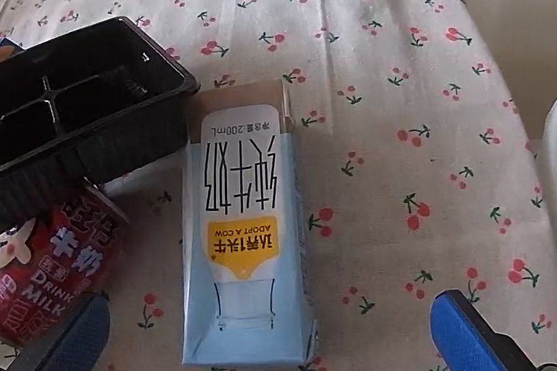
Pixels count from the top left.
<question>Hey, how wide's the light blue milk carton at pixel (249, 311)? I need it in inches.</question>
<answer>1.8 inches</answer>
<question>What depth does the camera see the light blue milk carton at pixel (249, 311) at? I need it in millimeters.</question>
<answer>133 millimeters</answer>
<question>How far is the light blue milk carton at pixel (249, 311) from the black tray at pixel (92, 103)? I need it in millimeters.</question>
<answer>120 millimeters</answer>
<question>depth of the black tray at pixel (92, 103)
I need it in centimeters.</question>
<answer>16.9 centimeters</answer>
